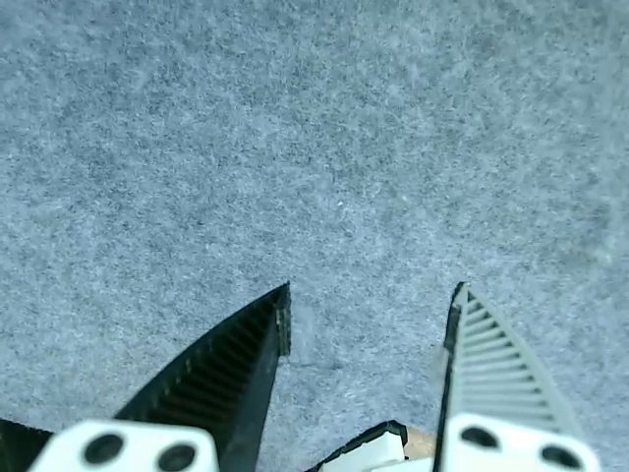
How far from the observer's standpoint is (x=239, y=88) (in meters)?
0.18

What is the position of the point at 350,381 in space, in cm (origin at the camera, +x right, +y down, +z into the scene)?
(2.0, 7.8, 23.7)

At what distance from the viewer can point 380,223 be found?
20.1cm

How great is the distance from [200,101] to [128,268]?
0.290ft

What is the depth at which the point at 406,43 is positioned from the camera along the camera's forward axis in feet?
0.56

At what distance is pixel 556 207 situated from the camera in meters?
0.20

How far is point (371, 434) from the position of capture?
0.25 meters

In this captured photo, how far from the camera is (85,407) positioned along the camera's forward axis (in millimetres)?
252

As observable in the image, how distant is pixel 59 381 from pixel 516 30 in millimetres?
278

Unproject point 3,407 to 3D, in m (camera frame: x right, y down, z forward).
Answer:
(-0.177, 0.099, 0.253)

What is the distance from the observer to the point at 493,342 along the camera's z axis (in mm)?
100

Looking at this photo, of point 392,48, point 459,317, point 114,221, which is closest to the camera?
point 459,317

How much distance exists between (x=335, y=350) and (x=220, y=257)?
77mm

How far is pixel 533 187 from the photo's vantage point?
19.3cm

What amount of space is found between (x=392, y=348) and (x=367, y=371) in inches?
0.76

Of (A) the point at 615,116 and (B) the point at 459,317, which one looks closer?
(B) the point at 459,317

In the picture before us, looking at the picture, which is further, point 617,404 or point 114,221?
point 617,404

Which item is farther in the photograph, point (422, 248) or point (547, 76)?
point (422, 248)

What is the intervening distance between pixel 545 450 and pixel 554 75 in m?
0.15

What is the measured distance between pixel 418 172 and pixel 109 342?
0.18 metres

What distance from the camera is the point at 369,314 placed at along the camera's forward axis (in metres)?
0.22

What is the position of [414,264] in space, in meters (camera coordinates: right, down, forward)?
(0.048, 0.014, 0.209)

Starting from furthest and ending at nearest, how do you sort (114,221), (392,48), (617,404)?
(617,404) → (114,221) → (392,48)
